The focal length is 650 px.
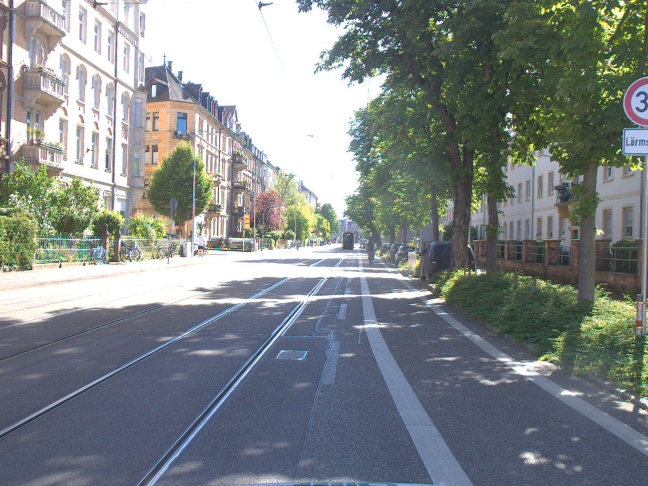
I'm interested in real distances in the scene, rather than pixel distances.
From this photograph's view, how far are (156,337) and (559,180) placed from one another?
40279 millimetres

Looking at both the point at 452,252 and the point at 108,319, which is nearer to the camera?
the point at 108,319

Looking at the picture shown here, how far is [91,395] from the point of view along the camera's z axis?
6.20 metres

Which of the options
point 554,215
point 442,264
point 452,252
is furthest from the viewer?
point 554,215

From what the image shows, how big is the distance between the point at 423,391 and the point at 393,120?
2548 centimetres

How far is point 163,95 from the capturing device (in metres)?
71.4

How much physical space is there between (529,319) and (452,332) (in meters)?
1.26

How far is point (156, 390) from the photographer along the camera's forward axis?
6.36 meters

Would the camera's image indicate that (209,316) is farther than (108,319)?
Yes

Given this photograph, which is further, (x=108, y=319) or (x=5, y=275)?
(x=5, y=275)

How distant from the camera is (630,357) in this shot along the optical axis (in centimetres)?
745

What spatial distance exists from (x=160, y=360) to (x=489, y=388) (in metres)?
3.86

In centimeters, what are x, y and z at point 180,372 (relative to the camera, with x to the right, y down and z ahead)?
(-158, 136, 716)

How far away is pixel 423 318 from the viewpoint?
12894 millimetres

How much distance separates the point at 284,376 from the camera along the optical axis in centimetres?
718

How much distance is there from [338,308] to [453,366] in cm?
627

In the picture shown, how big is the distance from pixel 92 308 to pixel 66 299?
194 cm

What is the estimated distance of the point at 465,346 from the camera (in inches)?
375

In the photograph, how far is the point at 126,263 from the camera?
30.8 meters

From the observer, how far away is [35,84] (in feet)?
116

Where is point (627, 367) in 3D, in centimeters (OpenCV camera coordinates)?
(336, 132, 734)

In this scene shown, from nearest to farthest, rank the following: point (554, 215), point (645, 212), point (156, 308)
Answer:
point (156, 308) → point (645, 212) → point (554, 215)

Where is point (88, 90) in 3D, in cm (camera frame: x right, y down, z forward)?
(-1590, -982, 4379)
